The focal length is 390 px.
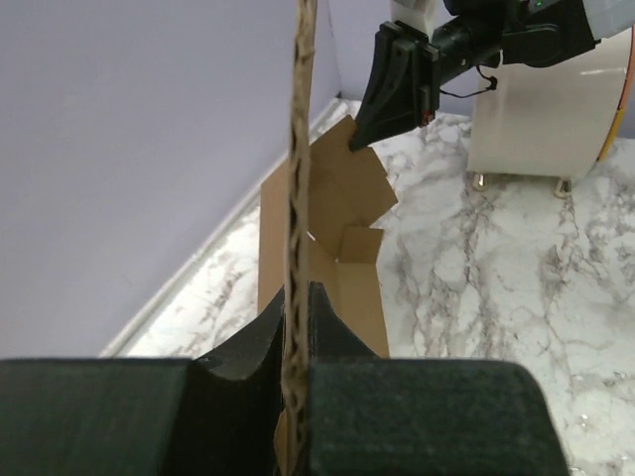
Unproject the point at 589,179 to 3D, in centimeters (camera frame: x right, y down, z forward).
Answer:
(44.6, -10.5, 63.8)

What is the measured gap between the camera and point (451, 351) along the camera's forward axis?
489 millimetres

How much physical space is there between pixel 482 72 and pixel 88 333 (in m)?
0.651

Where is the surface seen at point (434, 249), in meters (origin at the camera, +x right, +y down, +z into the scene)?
(0.173, 0.009, 0.597)

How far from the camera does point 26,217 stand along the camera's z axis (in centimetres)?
44.0

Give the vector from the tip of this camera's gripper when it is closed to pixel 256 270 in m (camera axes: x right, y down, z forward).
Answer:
(-0.097, 0.025, 0.478)

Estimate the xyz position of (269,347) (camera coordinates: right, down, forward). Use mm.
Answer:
(-11, 23, 85)

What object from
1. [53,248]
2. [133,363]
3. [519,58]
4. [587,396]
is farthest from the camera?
[53,248]

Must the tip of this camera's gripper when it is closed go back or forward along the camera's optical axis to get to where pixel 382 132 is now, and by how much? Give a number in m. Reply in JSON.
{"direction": "forward", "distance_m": 0.290}

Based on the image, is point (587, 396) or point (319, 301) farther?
point (587, 396)

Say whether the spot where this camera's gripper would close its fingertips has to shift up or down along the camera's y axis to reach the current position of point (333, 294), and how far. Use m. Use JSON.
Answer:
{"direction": "down", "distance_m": 0.047}

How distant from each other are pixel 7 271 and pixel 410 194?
58.1 centimetres

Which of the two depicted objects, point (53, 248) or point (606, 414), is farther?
point (53, 248)

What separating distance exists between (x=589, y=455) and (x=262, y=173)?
2.169 feet

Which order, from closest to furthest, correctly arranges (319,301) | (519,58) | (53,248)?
1. (319,301)
2. (519,58)
3. (53,248)

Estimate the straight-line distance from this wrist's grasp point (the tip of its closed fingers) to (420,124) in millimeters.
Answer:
348

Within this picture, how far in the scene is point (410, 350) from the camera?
1.637 feet

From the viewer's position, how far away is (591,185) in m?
0.628

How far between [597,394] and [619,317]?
0.365ft

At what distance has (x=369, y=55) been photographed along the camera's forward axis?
873mm

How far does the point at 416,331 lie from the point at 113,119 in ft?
1.577

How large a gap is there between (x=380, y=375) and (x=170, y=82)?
0.612 m

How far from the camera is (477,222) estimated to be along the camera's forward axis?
61.7 cm

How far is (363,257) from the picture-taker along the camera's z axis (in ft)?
1.815

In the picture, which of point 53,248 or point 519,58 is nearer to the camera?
point 519,58

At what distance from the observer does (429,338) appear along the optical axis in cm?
50.5

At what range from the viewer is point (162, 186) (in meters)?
0.591
